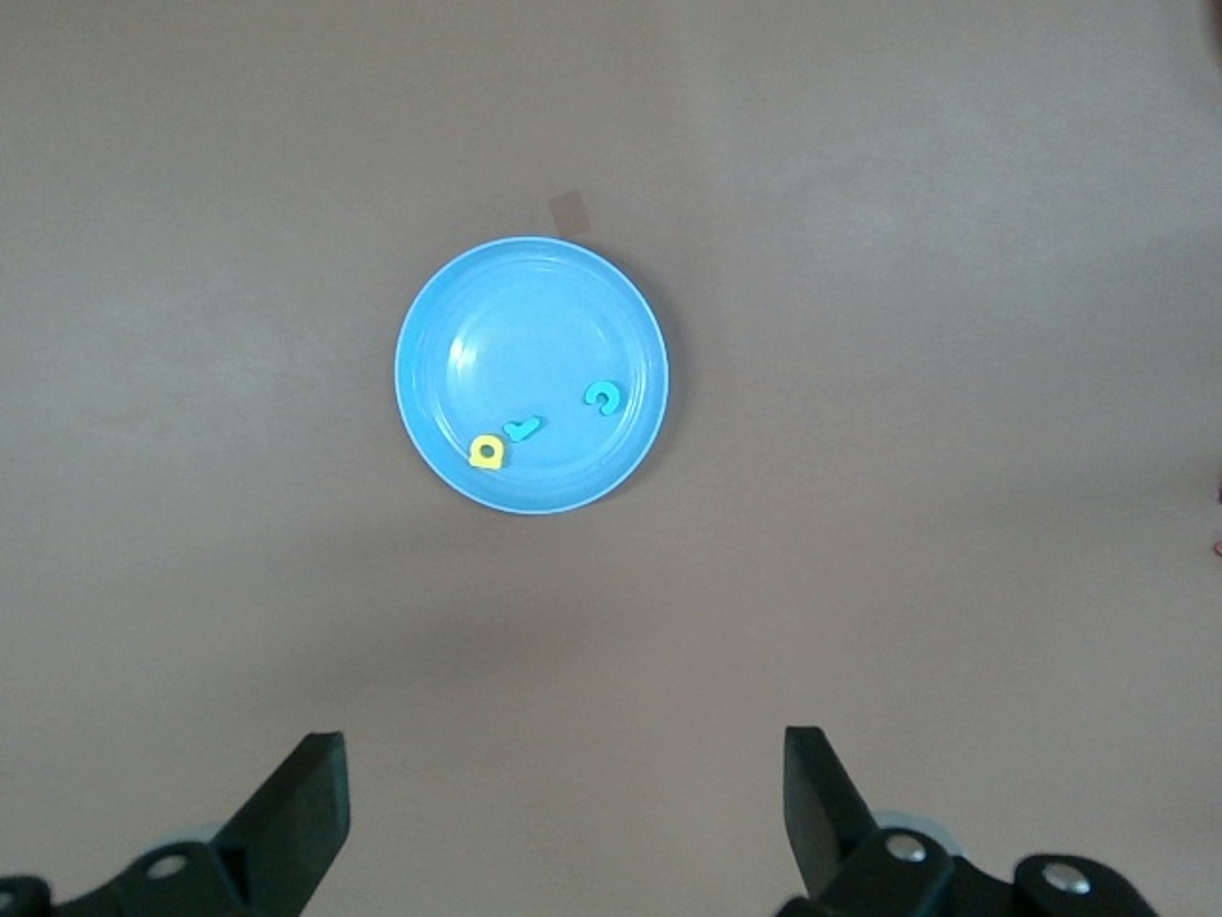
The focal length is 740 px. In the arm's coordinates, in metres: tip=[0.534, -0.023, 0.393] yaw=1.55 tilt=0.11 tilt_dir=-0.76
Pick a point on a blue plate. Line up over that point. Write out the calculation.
Blue plate: at (531, 373)
Going straight down, the gripper lands at: (643, 458)
Error right in the picture ≈ -0.081 m
Error up in the picture ≈ 0.064 m
Picture right, in the arm's axes = (cos(yaw), sin(yaw)) = (cos(1.55), sin(1.55)) = (0.021, 1.000)
Picture up, in the arm's axes = (-sin(yaw), cos(yaw)) = (-1.000, 0.021)
Move = error right × picture right + error up × picture up = -0.081 × (0.021, 1.000) + 0.064 × (-1.000, 0.021) = (-0.066, -0.080) m
Target = tip + move = (0.534, -0.023) + (-0.066, -0.080) = (0.468, -0.103) m
Length of the move = √((-0.066)² + (-0.080)²) = 0.104 m
Lined up to begin with (within 0.02 m)? 0.104 ≥ 0.02, so no
